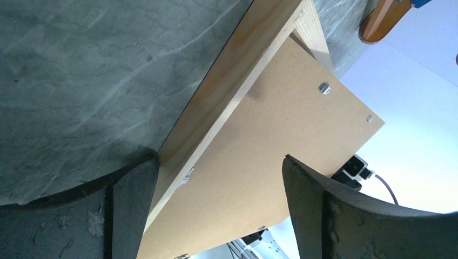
Which way is the brown rectangular backing board seen at 288,120, left or right of the gripper jaws?
Right
What's the remaining forward stroke to the brown rectangular backing board seen at 288,120?
Approx. 0.068 m
